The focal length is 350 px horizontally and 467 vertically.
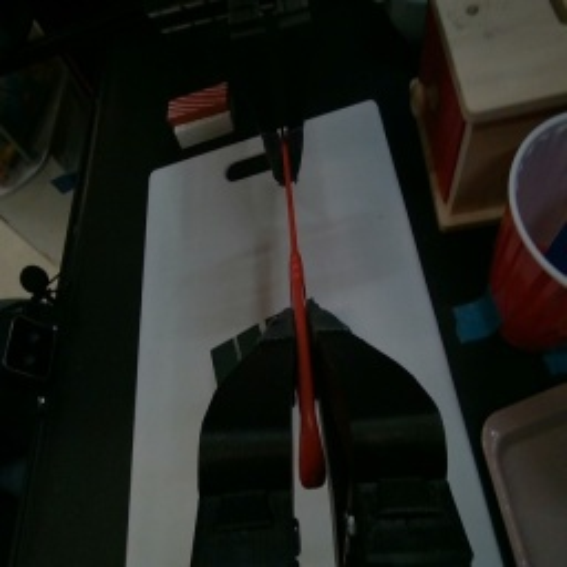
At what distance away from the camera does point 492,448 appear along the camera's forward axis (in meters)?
0.25

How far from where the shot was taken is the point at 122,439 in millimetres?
316

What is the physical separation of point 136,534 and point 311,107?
385 mm

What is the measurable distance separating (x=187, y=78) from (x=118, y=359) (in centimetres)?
32.7

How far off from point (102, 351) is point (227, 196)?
0.18 m

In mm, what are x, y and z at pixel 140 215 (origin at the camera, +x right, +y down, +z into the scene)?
(-177, -63, 422)

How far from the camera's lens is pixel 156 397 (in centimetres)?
32.5

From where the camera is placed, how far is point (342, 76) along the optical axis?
44.0cm

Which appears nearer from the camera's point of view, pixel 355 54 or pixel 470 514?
pixel 470 514

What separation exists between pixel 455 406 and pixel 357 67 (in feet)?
1.08

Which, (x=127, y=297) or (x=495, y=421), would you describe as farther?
(x=127, y=297)

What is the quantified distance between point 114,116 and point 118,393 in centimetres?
33.4

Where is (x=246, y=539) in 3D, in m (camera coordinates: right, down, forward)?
(-0.008, 0.037, 0.067)

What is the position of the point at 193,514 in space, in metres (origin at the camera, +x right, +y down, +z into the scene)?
(-0.075, 0.140, 0.279)

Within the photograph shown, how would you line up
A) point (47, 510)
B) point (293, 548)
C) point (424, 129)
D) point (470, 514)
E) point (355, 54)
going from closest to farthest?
point (293, 548) < point (470, 514) < point (47, 510) < point (424, 129) < point (355, 54)

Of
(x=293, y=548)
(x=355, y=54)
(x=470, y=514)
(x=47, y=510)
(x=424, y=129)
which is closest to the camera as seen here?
(x=293, y=548)

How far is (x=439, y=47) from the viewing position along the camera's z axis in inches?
11.88

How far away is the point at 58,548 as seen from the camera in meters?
0.29

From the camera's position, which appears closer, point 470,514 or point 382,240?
point 470,514

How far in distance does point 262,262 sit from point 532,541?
27.0 cm

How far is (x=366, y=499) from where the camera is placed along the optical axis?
7.1 cm

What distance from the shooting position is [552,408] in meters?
0.25

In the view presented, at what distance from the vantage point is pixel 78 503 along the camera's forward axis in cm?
30.2
